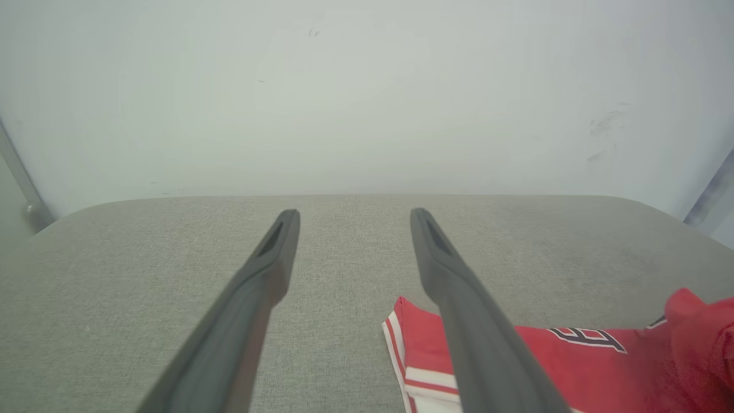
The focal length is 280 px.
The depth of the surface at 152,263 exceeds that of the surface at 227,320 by 25.2 cm.
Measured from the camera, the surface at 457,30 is 55.7 cm away.
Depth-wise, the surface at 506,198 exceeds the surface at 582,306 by 23.2 cm.
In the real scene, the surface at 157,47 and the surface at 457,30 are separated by 58.3 cm, point to point.
